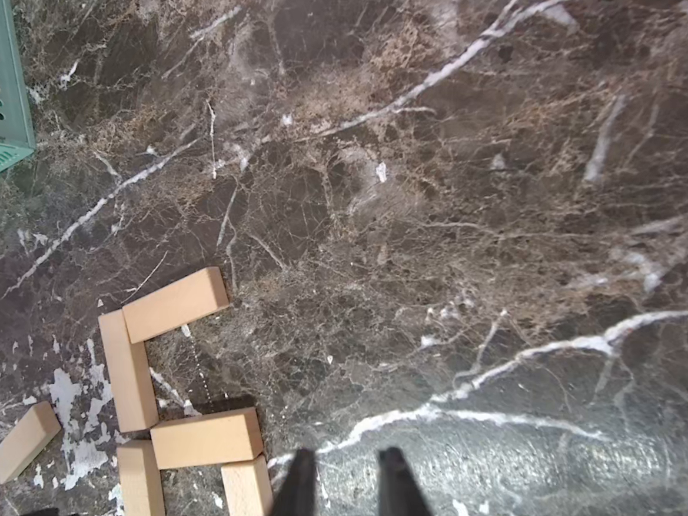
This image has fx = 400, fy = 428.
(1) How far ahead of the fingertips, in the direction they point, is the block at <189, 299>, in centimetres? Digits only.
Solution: 17.8
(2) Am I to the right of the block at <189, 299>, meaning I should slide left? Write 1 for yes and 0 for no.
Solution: 1
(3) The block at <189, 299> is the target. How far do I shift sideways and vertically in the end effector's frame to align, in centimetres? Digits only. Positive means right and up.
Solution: [-11.5, -7.3]
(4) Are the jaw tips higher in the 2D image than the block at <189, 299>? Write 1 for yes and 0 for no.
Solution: 0
